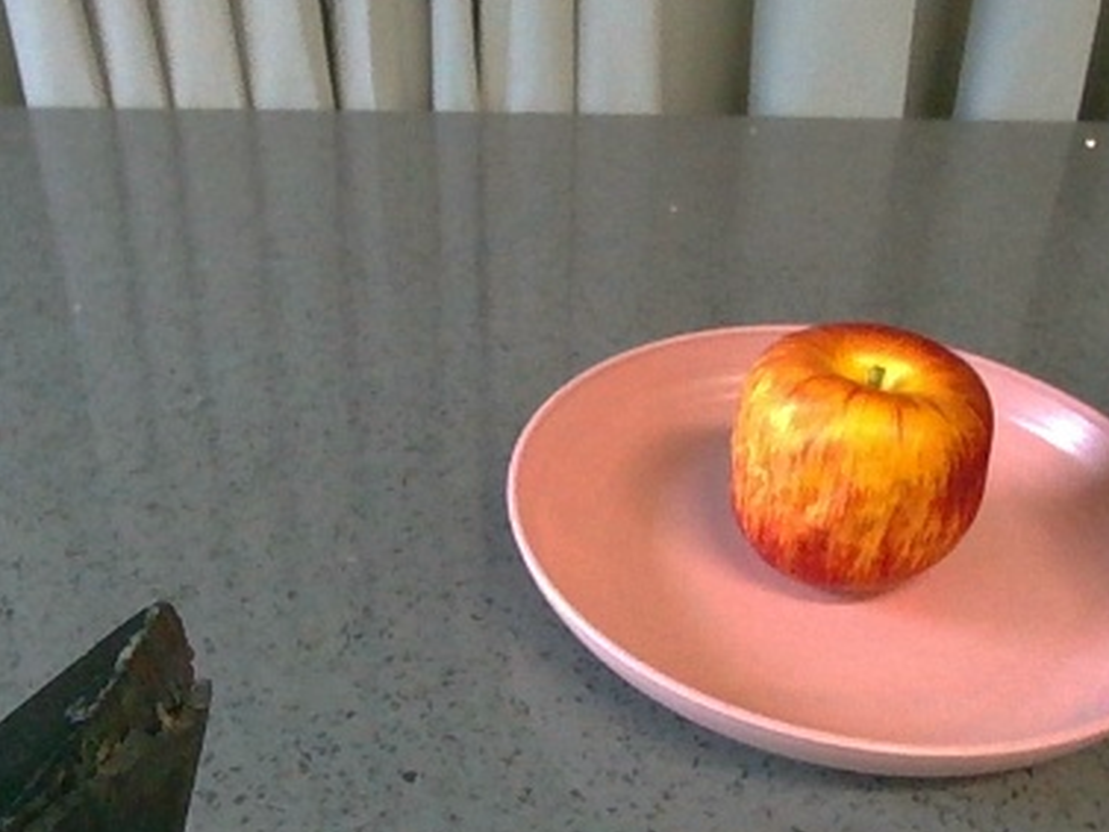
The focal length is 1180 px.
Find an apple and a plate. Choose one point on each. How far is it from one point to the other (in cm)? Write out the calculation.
Apple: at (863, 430), depth ~ 29.0 cm
Plate: at (1019, 651), depth ~ 30.6 cm
Difference across the image ~ 7.4 cm
Depth difference = 30.6 - 29.0 = 1.6 cm
Distance = sqrt(difference across the image**2 + depth difference**2) = sqrt(7.4**2 + 1.6**2) = 7.6 cm
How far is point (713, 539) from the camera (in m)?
0.346
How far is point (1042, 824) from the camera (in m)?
0.264
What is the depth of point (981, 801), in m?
0.269
